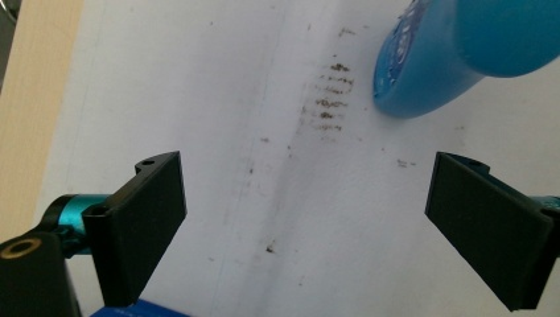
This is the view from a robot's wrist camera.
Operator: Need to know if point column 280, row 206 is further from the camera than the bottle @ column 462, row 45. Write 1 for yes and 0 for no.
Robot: 1
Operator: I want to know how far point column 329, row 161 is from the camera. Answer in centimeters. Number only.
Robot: 26.4
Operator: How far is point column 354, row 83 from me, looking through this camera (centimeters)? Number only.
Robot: 26.1
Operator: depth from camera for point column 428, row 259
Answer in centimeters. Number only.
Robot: 25.6
